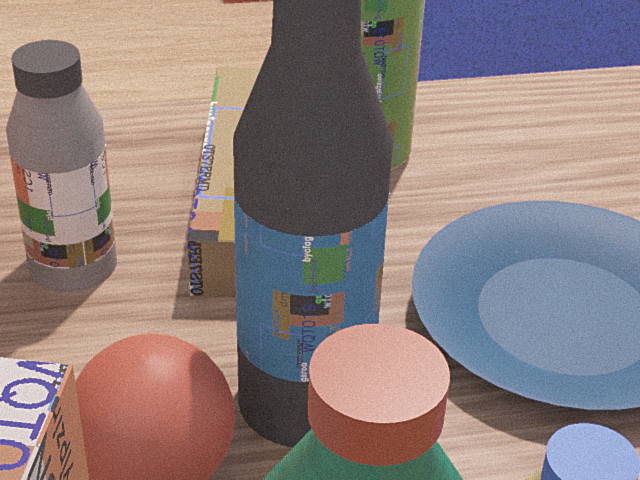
- sensor-to-spot at pixel (x=292, y=359) distance (inches): 18.4
- the bottle located at (x=60, y=170) depth estimate (inches): 20.9
- camera range to the plate located at (x=538, y=300) (inches): 22.6
- depth reading for the spot at pixel (x=511, y=303) (inches): 22.5
